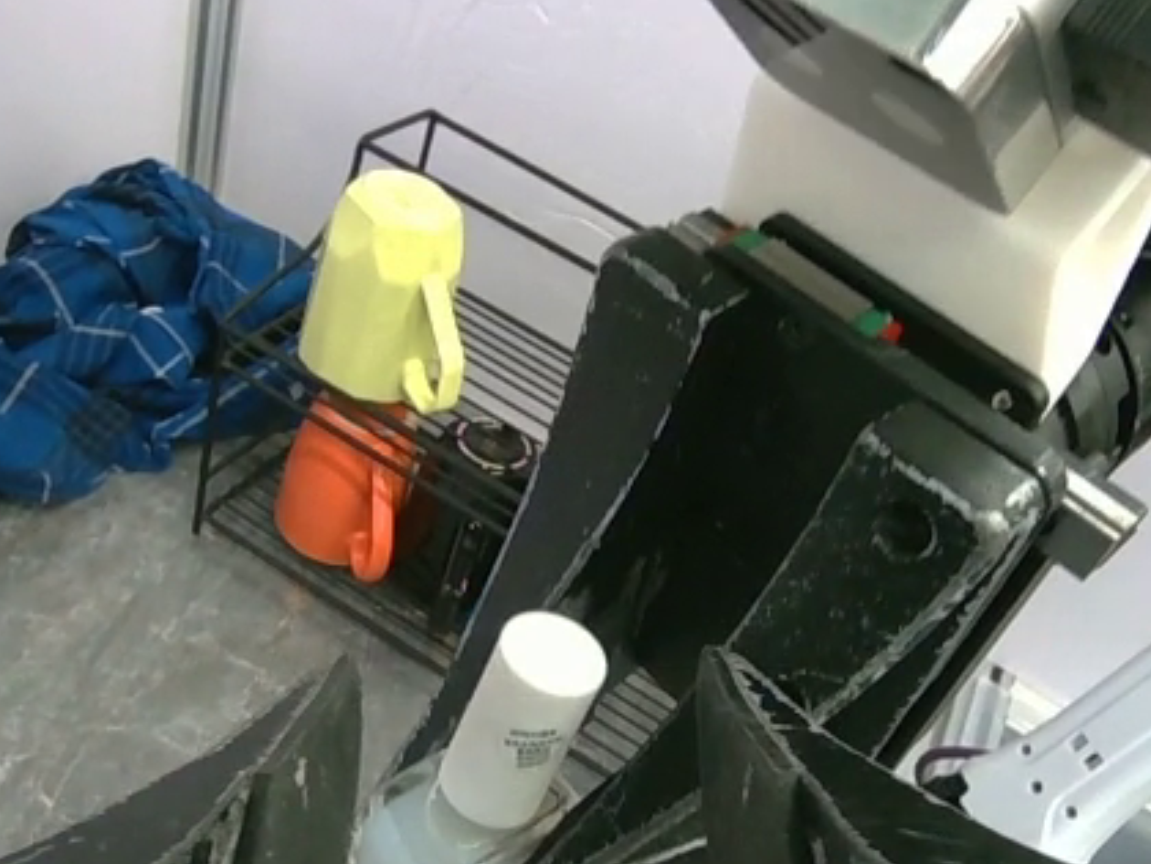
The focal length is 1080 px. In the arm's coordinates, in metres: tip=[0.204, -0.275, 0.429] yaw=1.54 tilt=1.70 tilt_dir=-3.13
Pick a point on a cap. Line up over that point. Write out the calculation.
Cap: pixel (527, 709)
Where the gripper would land: (530, 681)
Offset right in the picture ≈ -0.001 m
Offset up in the picture ≈ -0.004 m
Picture right, in the arm's axes = (cos(yaw), sin(yaw)) = (cos(1.54), sin(1.54)) = (0.031, 1.000)
Picture up, in the arm's axes = (-sin(yaw), cos(yaw)) = (-1.000, 0.031)
Move = offset right · picture right + offset up · picture up = -0.001 · (0.031, 1.000) + (-0.004) · (-1.000, 0.031) = (0.004, -0.001) m
New position = tip + move = (0.204, -0.275) + (0.004, -0.001) = (0.208, -0.276) m
Distance to move = √(0.004² + (-0.001)²) = 0.004 m
Lined up before moving (within 0.02 m)? 0.004 < 0.02, so yes
